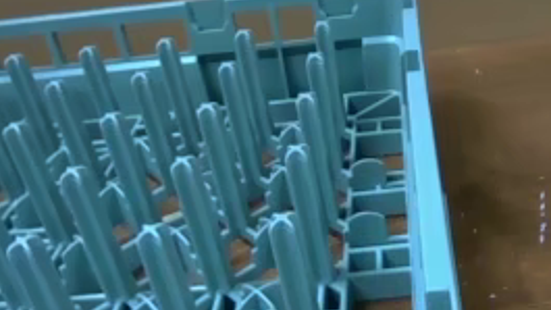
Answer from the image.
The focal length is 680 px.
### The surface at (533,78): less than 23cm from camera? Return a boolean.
false

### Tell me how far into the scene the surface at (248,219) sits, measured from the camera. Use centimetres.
The camera is 39.9cm from the surface at (248,219).

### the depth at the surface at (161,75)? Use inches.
I'd estimate 20.0in.

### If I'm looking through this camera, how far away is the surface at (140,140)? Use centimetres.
The surface at (140,140) sits about 47.5cm away.

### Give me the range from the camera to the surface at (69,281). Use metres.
I'd say 0.371m.

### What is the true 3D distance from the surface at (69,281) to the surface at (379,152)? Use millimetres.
Looks like 202mm.

